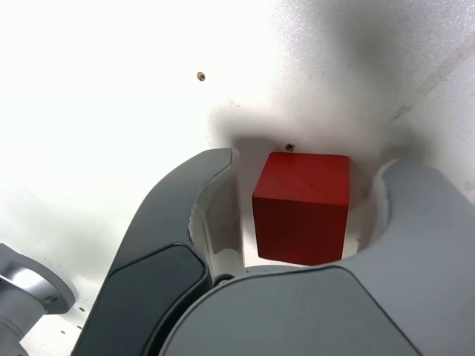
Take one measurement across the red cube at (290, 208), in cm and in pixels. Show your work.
Real span ≈ 4.0 cm
Edge pixels: (253, 207), (347, 211)
Apparent span = √((347 - 253)² + (211 - 207)²) = 94 px
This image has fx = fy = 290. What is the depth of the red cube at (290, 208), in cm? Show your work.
Distance = focal length × real span / apparent span = 290 × 4.0 / 94 = 12.3 cm
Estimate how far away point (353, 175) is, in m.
0.152
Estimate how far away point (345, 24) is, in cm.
11.6
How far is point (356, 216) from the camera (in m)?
0.166
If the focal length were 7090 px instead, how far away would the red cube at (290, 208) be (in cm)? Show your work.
Distance = focal length × real span / apparent span = 7090 × 4.0 / 94 = 301.7 cm
